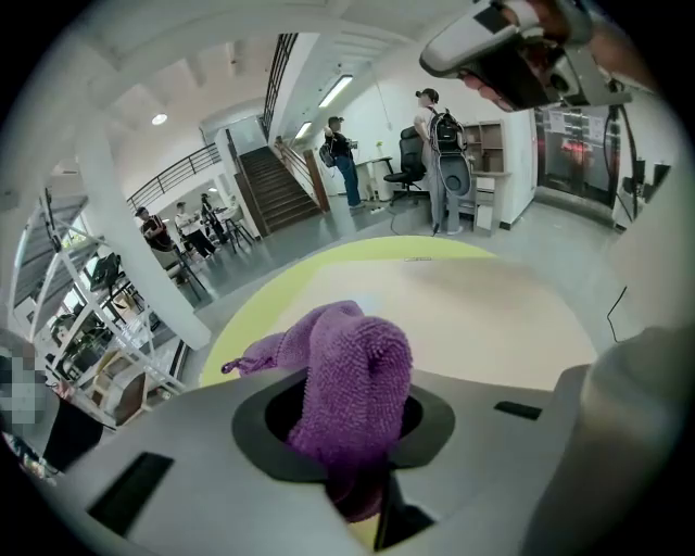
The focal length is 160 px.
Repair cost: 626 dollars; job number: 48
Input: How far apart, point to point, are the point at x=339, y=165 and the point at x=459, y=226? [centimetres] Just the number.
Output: 205
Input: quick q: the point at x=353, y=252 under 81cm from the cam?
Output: yes
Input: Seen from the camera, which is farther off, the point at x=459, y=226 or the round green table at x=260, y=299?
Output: point at x=459, y=226
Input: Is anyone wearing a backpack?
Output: Yes, someone is.
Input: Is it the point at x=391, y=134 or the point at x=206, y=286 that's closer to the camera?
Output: point at x=206, y=286
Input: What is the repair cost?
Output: 626 dollars
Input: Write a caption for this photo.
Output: A gripper's wide-angle view of a purple cloth over a table, with people and a staircase in the room behind.
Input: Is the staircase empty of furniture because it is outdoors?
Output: No, the staircase is inside the building.
